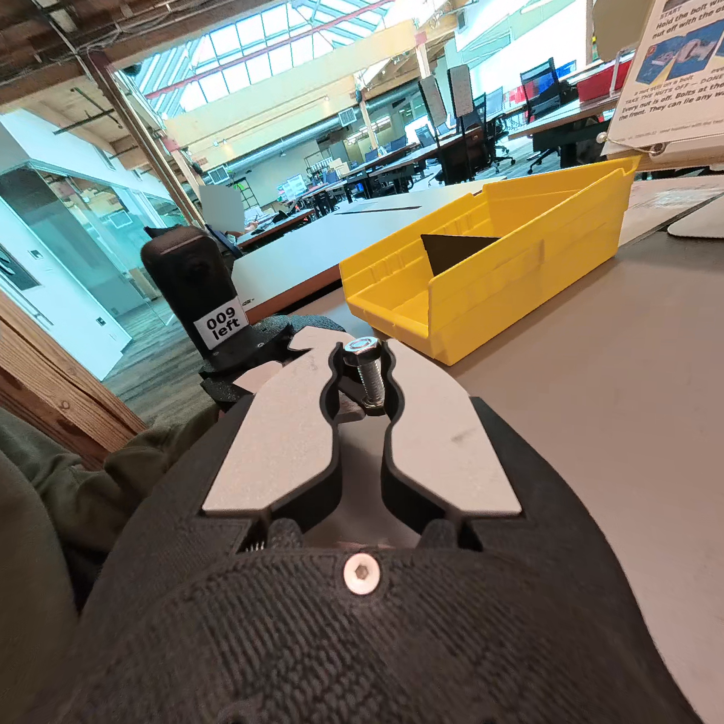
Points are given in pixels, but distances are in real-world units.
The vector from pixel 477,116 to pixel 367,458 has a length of 418.6 centimetres.
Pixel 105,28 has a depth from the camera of 332.8 centimetres.
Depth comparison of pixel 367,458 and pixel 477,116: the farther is pixel 477,116.
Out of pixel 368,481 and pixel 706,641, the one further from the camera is pixel 368,481.
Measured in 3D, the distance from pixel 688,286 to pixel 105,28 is 563.9 centimetres.
